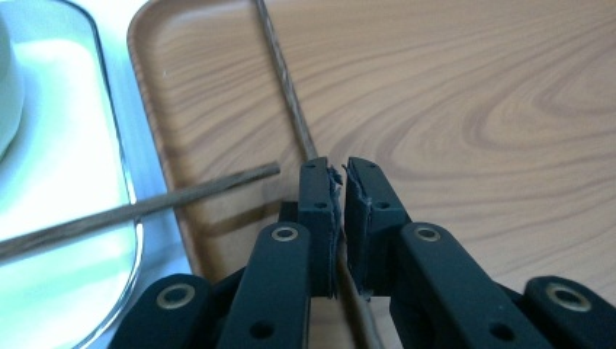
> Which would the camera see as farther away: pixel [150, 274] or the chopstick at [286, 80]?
The chopstick at [286, 80]
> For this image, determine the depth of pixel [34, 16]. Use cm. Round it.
14 centimetres
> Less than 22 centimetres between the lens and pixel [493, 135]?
Yes
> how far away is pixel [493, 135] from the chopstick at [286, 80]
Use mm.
97 millimetres
